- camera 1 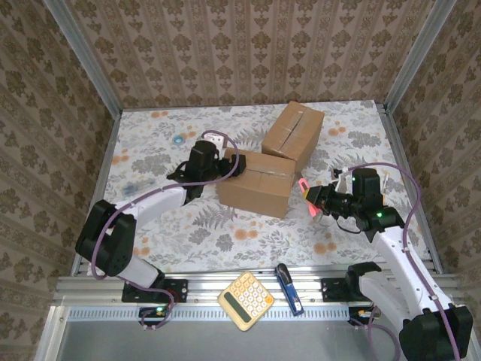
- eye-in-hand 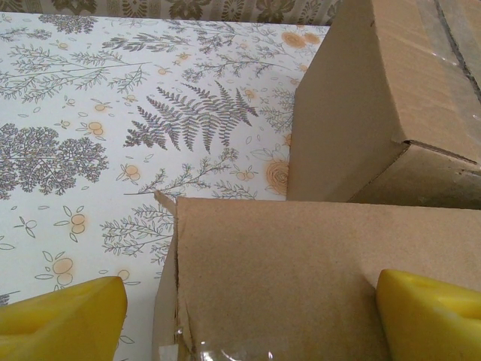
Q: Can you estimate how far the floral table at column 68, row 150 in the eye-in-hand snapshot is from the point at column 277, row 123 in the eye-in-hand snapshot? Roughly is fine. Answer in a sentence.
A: The point at column 277, row 123 in the eye-in-hand snapshot and the floral table at column 68, row 150 in the eye-in-hand snapshot are 22 cm apart.
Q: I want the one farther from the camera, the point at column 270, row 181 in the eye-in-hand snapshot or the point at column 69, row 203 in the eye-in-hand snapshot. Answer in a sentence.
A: Of the point at column 270, row 181 in the eye-in-hand snapshot and the point at column 69, row 203 in the eye-in-hand snapshot, the one farther from the camera is the point at column 270, row 181 in the eye-in-hand snapshot.
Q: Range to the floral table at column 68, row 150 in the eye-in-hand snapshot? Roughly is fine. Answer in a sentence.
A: Measured from the camera, the floral table at column 68, row 150 in the eye-in-hand snapshot is 26 cm away.
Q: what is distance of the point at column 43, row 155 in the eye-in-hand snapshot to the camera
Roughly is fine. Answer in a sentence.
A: The camera sees the point at column 43, row 155 in the eye-in-hand snapshot at a depth of 25 cm.
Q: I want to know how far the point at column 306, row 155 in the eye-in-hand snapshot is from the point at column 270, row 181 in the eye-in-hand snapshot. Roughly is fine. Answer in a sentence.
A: A string stretched from the point at column 306, row 155 in the eye-in-hand snapshot to the point at column 270, row 181 in the eye-in-hand snapshot would measure 5 cm.
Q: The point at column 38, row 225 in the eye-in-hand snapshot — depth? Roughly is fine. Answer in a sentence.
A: As far as I can tell, the point at column 38, row 225 in the eye-in-hand snapshot is 22 cm from the camera.
